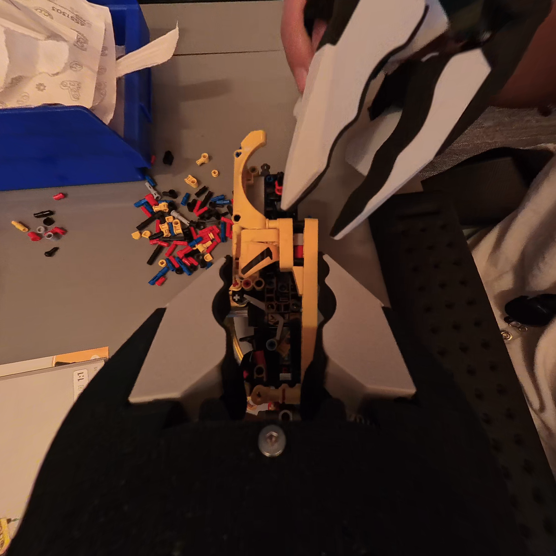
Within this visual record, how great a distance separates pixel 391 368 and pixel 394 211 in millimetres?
241

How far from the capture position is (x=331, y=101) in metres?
0.095

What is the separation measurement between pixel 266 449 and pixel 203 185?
28.5 cm

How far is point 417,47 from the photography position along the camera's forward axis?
4.25 inches

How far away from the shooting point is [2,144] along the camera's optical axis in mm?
197

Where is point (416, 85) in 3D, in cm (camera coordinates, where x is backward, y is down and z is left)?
(-11.2, -9.3, -6.7)

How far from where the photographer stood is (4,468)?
0.657ft

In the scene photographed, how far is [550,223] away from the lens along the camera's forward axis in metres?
0.228

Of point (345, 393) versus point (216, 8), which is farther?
point (216, 8)

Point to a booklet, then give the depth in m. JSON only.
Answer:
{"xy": [39, 406], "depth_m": 0.213}

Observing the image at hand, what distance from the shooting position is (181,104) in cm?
30.3

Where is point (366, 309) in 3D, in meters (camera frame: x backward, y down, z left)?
(-0.091, 0.012, -0.034)

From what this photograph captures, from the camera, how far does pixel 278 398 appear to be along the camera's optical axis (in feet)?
0.389

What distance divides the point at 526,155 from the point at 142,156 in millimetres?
508

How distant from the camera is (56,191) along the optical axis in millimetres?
265

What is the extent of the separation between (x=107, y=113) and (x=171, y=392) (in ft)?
0.958

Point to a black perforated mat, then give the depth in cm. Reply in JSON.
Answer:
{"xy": [436, 285], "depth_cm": 24.4}

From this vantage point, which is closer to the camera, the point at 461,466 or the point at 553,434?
the point at 461,466

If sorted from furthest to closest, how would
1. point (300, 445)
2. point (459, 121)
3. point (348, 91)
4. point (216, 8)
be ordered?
point (216, 8) > point (459, 121) > point (348, 91) > point (300, 445)
